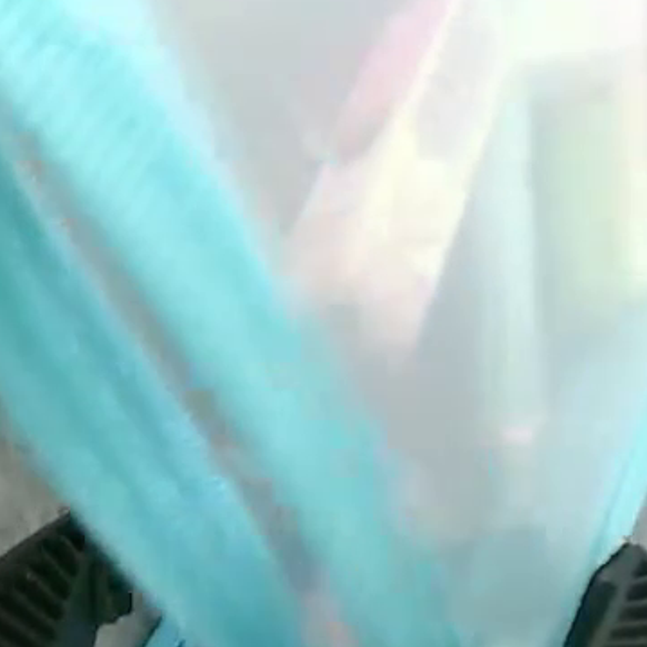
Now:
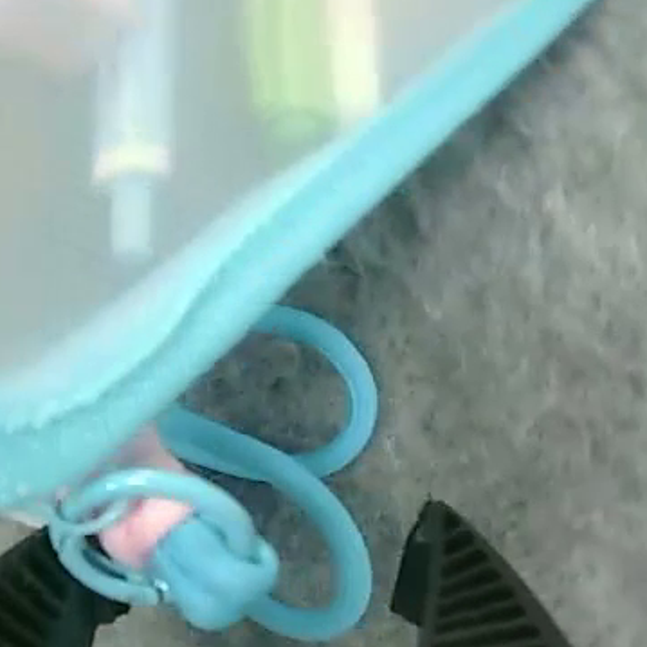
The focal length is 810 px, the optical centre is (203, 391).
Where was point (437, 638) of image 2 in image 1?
on the gripper
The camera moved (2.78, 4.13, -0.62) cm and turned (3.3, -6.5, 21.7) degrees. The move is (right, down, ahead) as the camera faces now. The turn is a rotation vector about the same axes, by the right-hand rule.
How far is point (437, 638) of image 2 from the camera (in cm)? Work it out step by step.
Match in image 1: it moves with the camera, so can't triangulate
Depth by eye ≈ 10.0 cm
